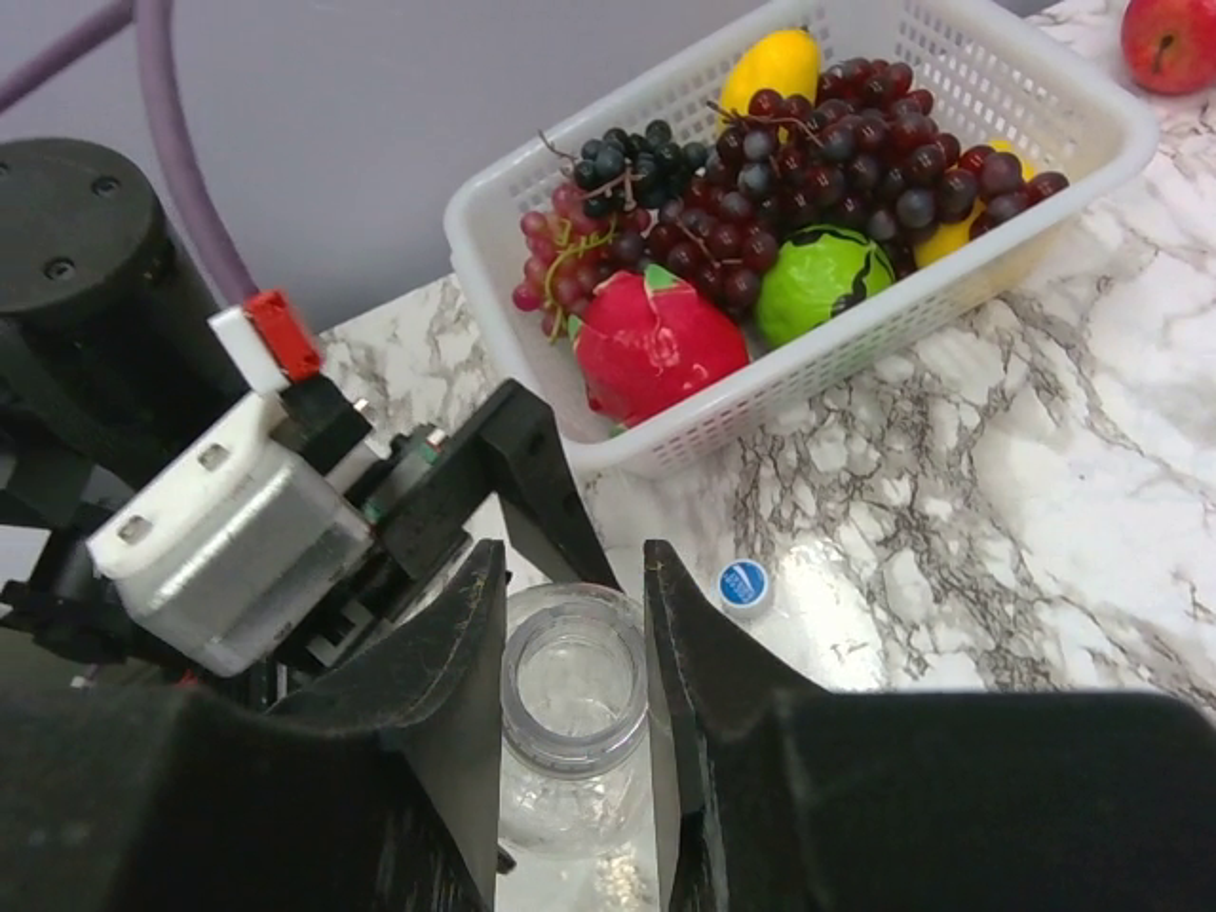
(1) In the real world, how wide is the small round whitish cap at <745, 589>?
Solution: ~3.0 cm
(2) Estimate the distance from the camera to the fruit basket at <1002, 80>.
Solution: ~42.9 cm
